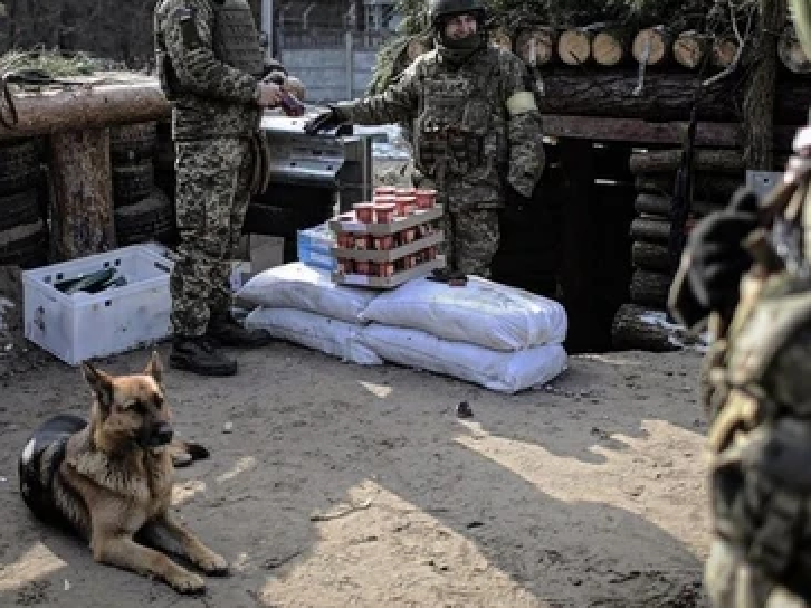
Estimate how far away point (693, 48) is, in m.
8.156
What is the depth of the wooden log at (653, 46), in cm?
834.4
